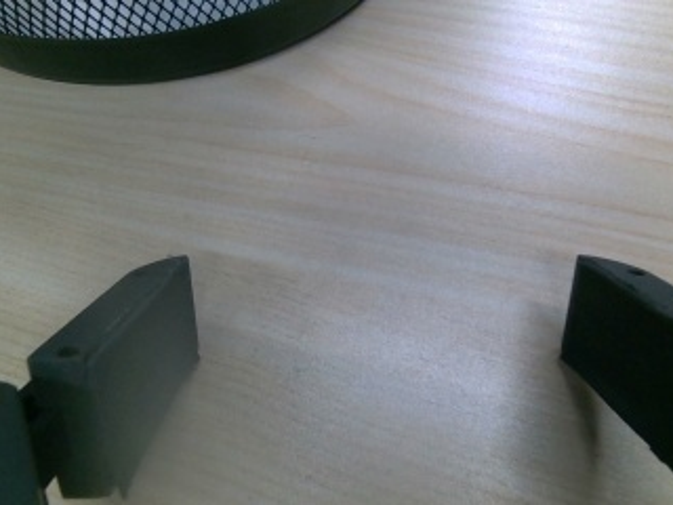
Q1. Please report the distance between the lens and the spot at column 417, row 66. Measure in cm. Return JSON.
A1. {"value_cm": 14.8}

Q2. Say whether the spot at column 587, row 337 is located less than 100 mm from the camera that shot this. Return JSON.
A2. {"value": true}

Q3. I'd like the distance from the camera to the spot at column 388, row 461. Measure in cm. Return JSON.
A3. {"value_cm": 9.4}

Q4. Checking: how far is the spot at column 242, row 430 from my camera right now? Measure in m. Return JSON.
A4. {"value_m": 0.096}

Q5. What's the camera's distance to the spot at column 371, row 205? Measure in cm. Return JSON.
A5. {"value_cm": 12.3}

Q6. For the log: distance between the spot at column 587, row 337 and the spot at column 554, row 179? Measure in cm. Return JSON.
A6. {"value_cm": 5.9}

